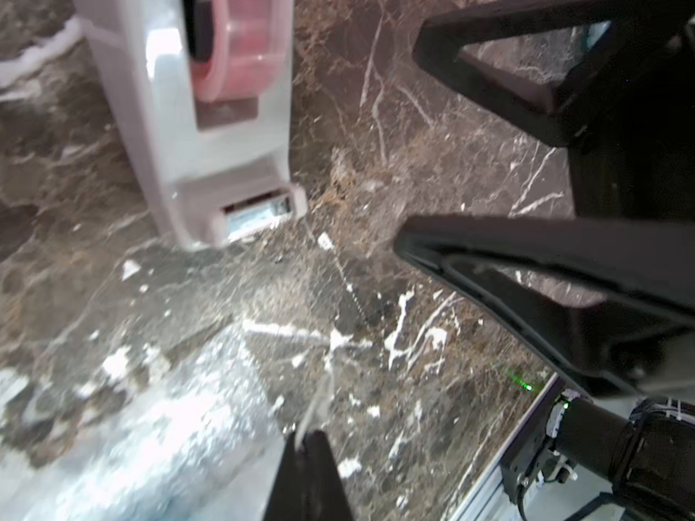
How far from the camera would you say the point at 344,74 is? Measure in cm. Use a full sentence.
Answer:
The photo places the point at 344,74 at a depth of 18.1 centimetres.
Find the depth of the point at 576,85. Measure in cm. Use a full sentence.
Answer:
The camera is separated from the point at 576,85 by 14.1 centimetres.
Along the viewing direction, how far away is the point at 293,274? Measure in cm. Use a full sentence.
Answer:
Relative to the camera, the point at 293,274 sits at a depth of 18.7 centimetres.
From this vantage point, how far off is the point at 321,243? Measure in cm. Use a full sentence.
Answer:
From the lens, the point at 321,243 is about 19.5 centimetres away.
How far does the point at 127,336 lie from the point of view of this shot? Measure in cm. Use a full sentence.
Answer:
The depth of the point at 127,336 is 14.0 centimetres.
